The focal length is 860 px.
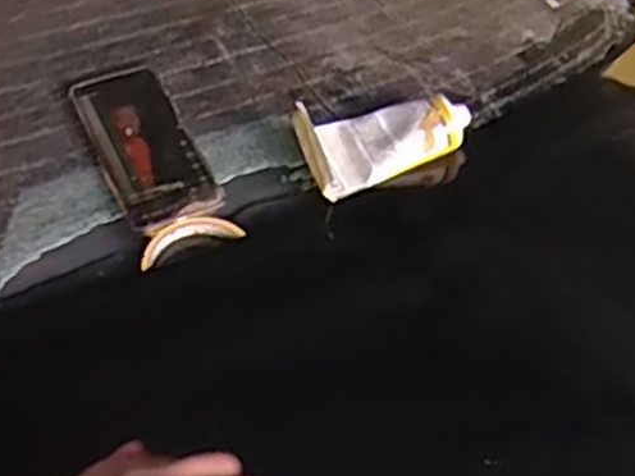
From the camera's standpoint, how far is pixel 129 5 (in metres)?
0.799

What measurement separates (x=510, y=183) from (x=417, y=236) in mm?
96

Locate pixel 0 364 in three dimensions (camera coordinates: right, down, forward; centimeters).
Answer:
(-21.3, 8.5, 59.1)

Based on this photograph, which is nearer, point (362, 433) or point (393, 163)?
point (362, 433)

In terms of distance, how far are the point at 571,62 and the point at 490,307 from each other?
0.387 m

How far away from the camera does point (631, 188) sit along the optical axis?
2.212 feet

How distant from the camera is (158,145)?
0.693m

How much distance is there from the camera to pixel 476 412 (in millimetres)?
522

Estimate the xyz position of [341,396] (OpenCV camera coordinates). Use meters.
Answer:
(0.015, 0.101, 0.546)

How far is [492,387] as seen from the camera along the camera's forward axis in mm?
534

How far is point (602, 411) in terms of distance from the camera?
517mm

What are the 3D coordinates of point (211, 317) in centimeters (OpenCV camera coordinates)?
(-7.4, 5.7, 61.0)

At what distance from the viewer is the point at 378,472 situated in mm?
502

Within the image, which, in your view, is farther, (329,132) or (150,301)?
(329,132)

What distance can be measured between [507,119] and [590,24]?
214mm

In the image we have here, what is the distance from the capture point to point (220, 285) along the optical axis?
0.629m

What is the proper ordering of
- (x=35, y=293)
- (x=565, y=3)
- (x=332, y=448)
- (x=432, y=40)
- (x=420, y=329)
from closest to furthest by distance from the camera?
(x=332, y=448) → (x=420, y=329) → (x=35, y=293) → (x=432, y=40) → (x=565, y=3)

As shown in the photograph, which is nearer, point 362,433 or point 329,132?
point 362,433

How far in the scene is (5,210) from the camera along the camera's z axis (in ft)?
2.203

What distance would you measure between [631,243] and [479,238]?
0.113m

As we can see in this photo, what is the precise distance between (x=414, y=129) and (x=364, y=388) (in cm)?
25.1

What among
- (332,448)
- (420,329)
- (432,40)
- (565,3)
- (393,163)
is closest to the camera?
(332,448)

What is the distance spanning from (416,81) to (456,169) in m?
0.099
